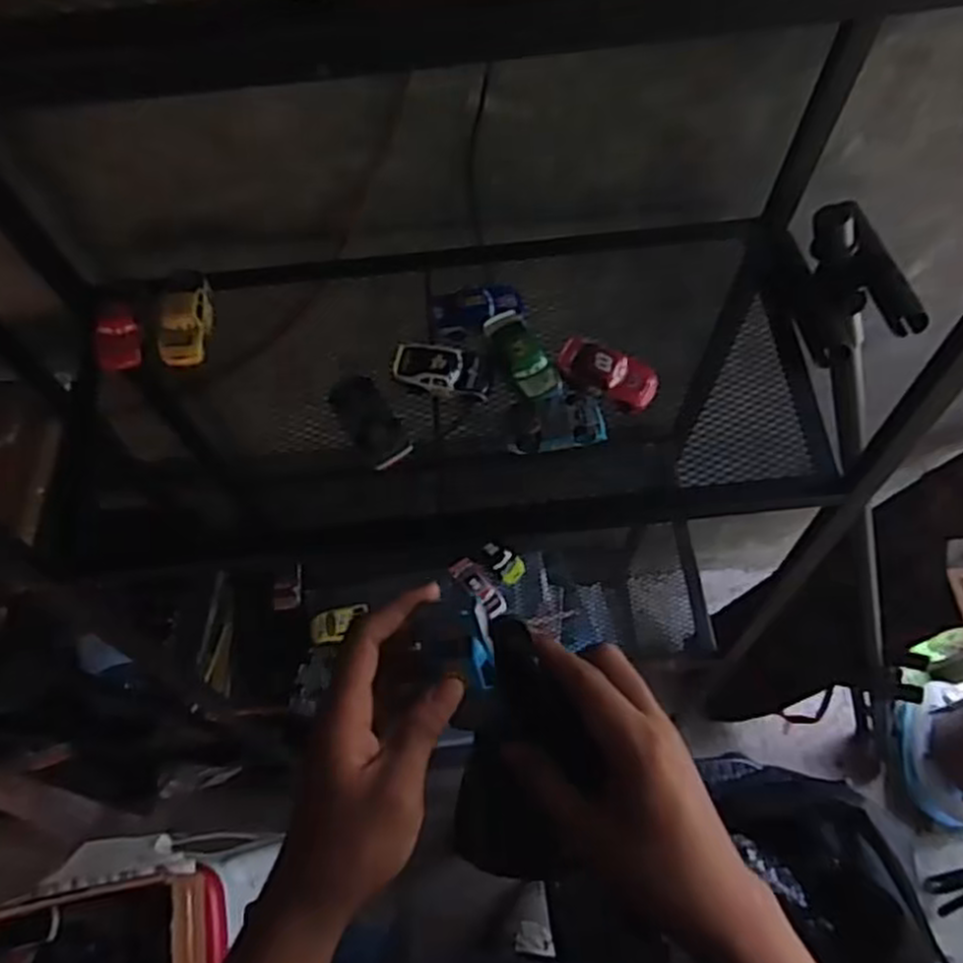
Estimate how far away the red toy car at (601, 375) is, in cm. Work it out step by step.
Opposite edges: (559, 352), (656, 396)
Physical size ≈ 7.6 cm
Size in pixels = sqrt((656 - 559)^2 + (396 - 352)^2) = 107 px
Focal length ≈ 760 px
Depth = focal length * physical size / size in pixels = 760 * 7.6 / 107 = 54.0 cm
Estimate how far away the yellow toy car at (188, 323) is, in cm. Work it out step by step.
Opposite edges: (184, 287), (184, 368)
Physical size ≈ 6.1 cm
Size in pixels = 368 - 287 = 81 px
Depth = focal length * physical size / size in pixels = 760 * 6.1 / 81 = 57.2 cm
